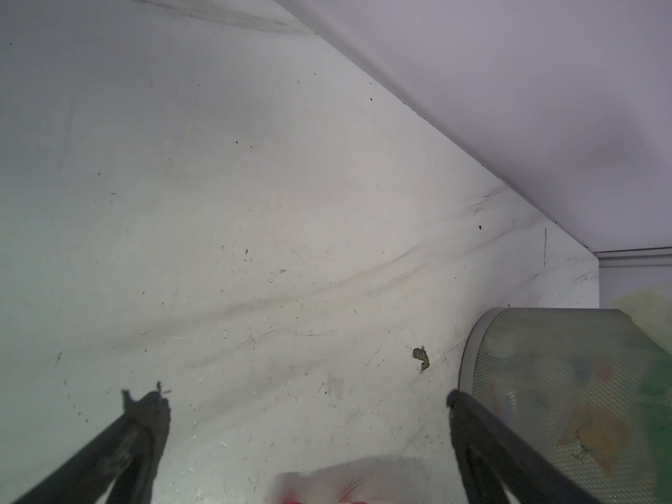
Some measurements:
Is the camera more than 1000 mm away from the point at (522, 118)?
No
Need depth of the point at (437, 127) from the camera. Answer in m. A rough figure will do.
0.41 m
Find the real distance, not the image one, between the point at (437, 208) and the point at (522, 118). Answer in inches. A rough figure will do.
6 in
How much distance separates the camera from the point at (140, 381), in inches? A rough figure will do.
7 in
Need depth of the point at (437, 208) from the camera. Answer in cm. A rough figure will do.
37 cm
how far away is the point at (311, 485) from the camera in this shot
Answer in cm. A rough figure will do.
24 cm
